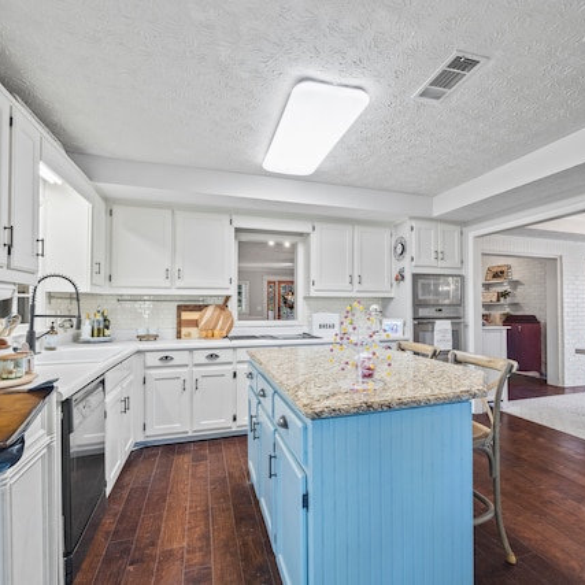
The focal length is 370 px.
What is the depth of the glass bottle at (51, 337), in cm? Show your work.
Edges: (52, 321), (49, 350)
Actual size ≈ 21.5 cm
Apparent size = sqrt((52 - 49)^2 + (350 - 321)^2) = 29 px
Depth = focal length * actual size / apparent size = 370 * 21.5 / 29 = 274.3 cm
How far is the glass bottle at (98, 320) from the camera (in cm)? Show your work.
Edges: (99, 307), (99, 337)
Actual size ≈ 27.3 cm
Apparent size = 337 - 307 = 30 px
Depth = focal length * actual size / apparent size = 370 * 27.3 / 30 = 336.7 cm
